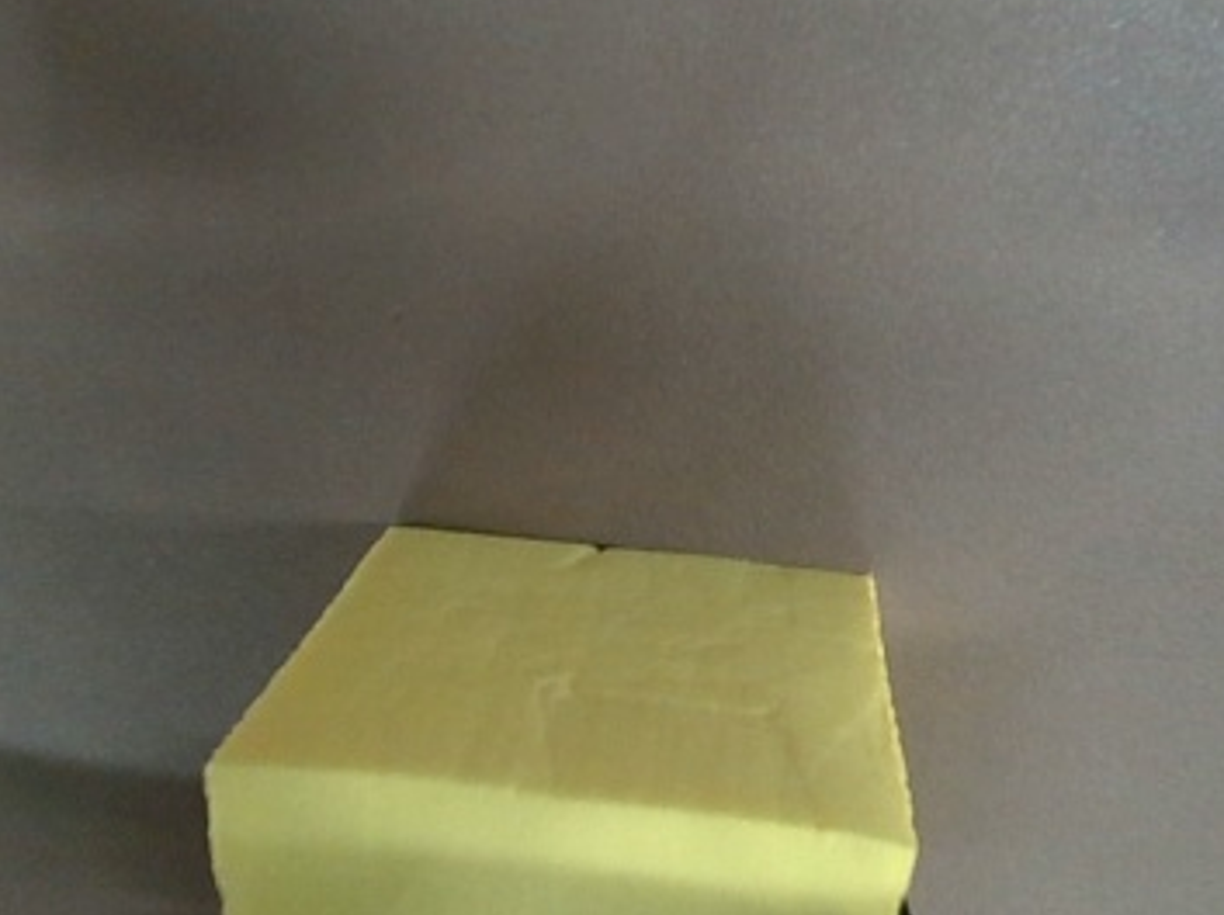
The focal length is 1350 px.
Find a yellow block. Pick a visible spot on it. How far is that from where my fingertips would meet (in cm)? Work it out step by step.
Where the fingertips would meet: at (578, 882), depth ≈ 16.4 cm
Yellow block: at (563, 819), depth ≈ 11.0 cm
Forward = object depth - fingertip depth = 11.0 - 16.4 = -5.4 cm
Right of the fingertips ≈ 0.2 cm
Down from the fingertips ≈ -2.5 cm
Distance = √(forward² + right² + down²) = √((-5.4)² + 0.2² + (-2.5)²) = 6.0 cm
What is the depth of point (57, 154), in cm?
16.3
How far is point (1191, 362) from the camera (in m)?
0.16
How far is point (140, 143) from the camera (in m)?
0.16
